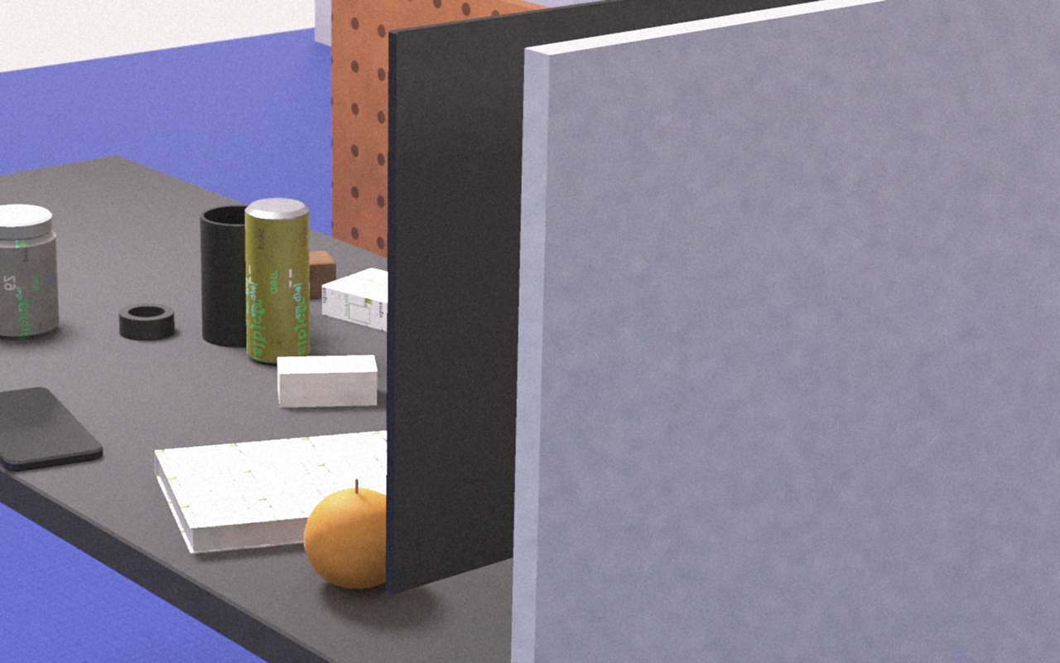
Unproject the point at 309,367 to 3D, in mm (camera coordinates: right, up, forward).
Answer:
(-178, -29, 2068)

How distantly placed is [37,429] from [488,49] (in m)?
0.663

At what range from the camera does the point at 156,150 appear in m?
6.138

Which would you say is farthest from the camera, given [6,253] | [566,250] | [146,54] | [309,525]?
[146,54]

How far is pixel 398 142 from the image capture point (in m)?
1.450

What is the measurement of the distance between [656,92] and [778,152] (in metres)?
0.110

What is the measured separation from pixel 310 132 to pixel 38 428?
4.399 metres

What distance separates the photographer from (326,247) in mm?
2491

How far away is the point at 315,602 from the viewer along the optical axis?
1708mm

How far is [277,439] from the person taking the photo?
6.542 ft

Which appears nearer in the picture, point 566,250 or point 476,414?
point 566,250

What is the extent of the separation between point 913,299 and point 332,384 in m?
0.621

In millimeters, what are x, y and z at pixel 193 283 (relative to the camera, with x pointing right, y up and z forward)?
(-311, 44, 2370)

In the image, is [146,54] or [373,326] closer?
[373,326]

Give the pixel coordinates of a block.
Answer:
(327,381)

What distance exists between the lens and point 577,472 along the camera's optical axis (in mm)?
1431

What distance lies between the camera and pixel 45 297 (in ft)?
7.222

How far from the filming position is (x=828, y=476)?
1.577 meters
